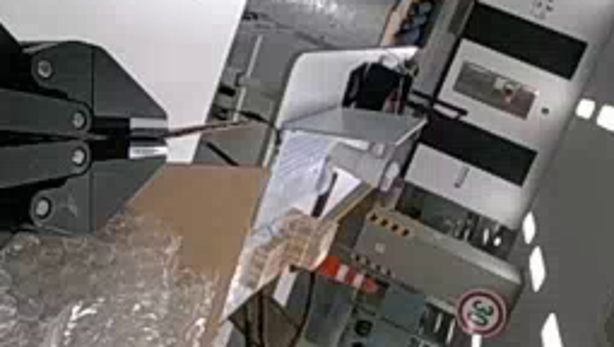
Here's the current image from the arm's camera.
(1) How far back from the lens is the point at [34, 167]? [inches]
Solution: ~5.7 in
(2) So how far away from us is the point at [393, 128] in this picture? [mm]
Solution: ~1084 mm
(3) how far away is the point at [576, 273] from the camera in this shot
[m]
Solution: ~5.499 m
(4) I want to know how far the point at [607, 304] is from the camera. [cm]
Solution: ~423.6 cm
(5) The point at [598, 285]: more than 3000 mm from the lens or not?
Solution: yes
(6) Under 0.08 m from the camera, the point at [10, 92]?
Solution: no
